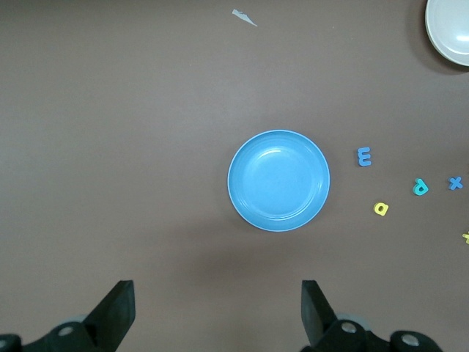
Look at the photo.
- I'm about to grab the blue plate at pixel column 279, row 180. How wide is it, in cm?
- 19.5 cm
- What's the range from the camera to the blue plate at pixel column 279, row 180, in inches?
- 22.2 in
